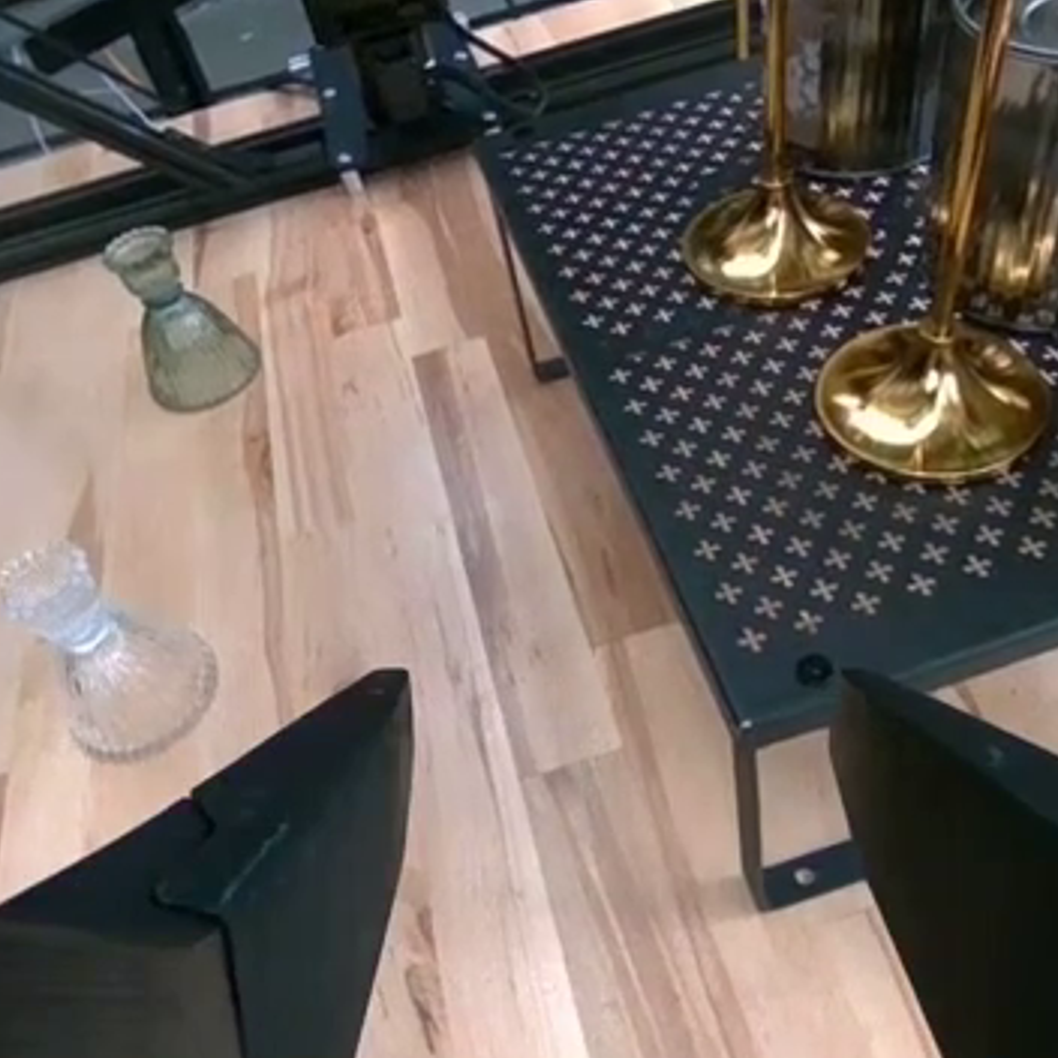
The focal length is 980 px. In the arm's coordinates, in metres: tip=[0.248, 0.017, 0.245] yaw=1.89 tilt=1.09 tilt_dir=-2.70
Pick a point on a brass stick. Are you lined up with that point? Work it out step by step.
Brass stick: pixel (993, 43)
Where the gripper would land if lowered vertically: below the picture
Offset right in the picture: about 0.087 m
Offset up in the picture: about 0.168 m
Picture right, in the arm's axes = (cos(yaw), sin(yaw)) = (cos(1.89), sin(1.89)) = (-0.314, 0.949)
Picture up, in the arm's axes = (-sin(yaw), cos(yaw)) = (-0.949, -0.314)
Move = offset right * picture right + offset up * picture up = 0.087 * (-0.314, 0.949) + 0.168 * (-0.949, -0.314) = (-0.187, 0.030) m
Goal = tip + move = (0.248, 0.017) + (-0.187, 0.030) = (0.061, 0.047) m
Length of the move = sqrt((-0.187)^2 + 0.030^2) = 0.189 m
Lined up (within 0.02 m)? 0.189 >= 0.02, so no
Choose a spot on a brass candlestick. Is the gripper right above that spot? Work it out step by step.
Brass candlestick: pixel (933, 392)
Where the gripper would land if lowered vertically: below the picture
Offset right in the picture: about 0.079 m
Offset up in the picture: about 0.159 m
Picture right, in the arm's axes = (cos(yaw), sin(yaw)) = (cos(1.89), sin(1.89)) = (-0.314, 0.949)
Picture up, in the arm's axes = (-sin(yaw), cos(yaw)) = (-0.949, -0.314)
Move = offset right * picture right + offset up * picture up = 0.079 * (-0.314, 0.949) + 0.159 * (-0.949, -0.314) = (-0.176, 0.025) m
Goal = tip + move = (0.248, 0.017) + (-0.176, 0.025) = (0.072, 0.042) m
Length of the move = sqrt((-0.176)^2 + 0.025^2) = 0.178 m
Lined up (within 0.02 m)? 0.178 >= 0.02, so no
